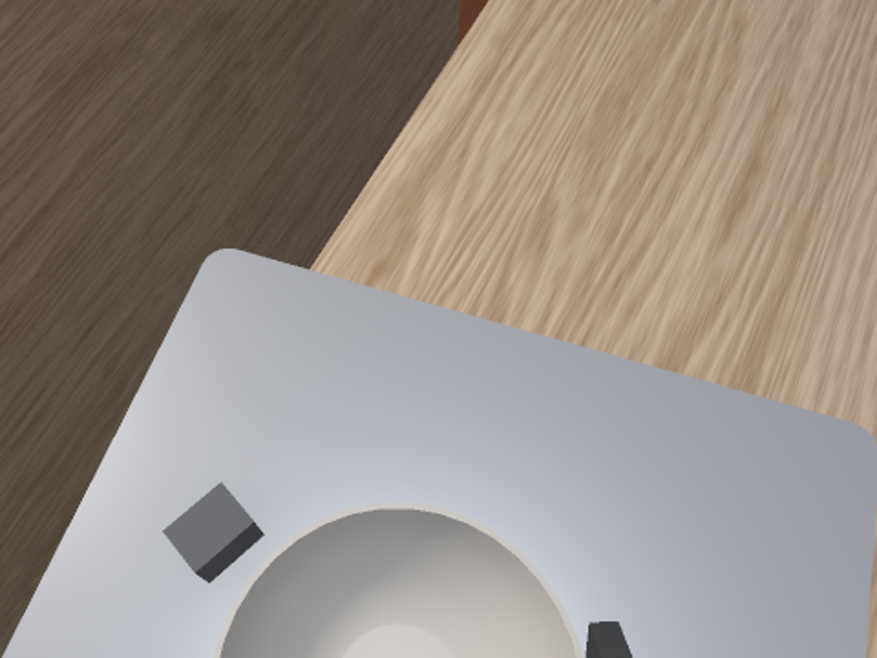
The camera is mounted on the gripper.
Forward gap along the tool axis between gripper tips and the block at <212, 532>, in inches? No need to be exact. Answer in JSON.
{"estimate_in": 9}
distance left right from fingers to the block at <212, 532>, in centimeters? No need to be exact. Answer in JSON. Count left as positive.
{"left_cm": 6}
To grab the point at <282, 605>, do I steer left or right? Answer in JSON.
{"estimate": "left"}
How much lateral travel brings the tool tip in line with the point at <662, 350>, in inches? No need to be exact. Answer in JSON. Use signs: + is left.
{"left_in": -8}
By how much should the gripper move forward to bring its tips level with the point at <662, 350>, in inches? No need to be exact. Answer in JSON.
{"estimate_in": 13}
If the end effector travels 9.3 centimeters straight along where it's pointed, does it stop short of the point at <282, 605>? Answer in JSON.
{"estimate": true}
